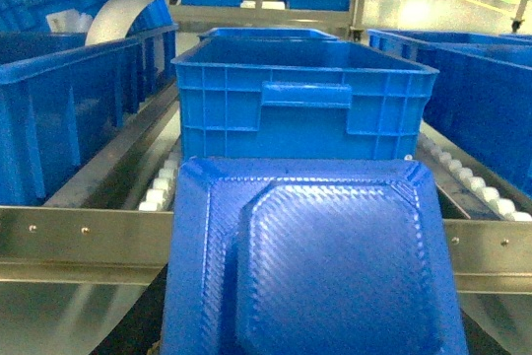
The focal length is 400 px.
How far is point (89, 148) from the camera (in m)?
0.604
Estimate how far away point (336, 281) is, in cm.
6.1
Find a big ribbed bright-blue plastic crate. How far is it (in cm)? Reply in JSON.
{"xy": [259, 322], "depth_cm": 5.9}
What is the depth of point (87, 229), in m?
0.432
